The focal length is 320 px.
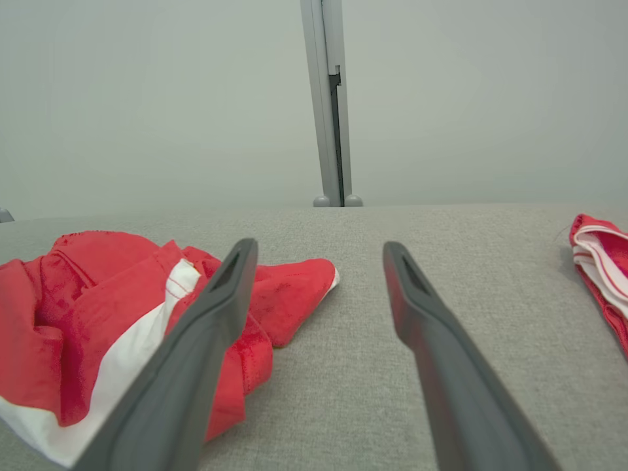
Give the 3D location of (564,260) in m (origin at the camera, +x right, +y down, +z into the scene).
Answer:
(0.212, 0.021, 0.259)

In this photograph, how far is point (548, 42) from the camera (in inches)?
18.44

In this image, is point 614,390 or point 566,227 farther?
point 566,227

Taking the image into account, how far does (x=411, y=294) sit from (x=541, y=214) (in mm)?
343

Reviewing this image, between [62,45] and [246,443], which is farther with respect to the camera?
[62,45]

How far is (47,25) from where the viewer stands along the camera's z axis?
614 mm

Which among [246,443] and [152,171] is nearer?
[246,443]

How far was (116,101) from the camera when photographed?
67.5cm

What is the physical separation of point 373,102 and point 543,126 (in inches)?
11.76

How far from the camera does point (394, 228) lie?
1.095 feet

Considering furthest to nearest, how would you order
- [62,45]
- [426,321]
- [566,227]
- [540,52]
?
1. [62,45]
2. [540,52]
3. [566,227]
4. [426,321]

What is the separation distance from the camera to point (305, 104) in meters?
0.601

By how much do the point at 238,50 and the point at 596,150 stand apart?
66.4 cm

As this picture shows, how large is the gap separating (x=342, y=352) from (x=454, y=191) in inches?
20.79

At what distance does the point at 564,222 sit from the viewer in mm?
317

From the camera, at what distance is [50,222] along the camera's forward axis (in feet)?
1.614

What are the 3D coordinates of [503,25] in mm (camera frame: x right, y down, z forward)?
(292, -325, 470)

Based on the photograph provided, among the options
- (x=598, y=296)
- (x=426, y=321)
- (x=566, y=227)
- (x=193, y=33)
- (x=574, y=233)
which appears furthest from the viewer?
(x=193, y=33)

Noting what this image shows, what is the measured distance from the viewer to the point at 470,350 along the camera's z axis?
67 mm

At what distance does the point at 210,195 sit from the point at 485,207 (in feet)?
1.954

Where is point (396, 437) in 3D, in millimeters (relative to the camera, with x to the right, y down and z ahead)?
(42, 104, 161)

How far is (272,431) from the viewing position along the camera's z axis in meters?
0.172

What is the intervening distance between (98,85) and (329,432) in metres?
0.794
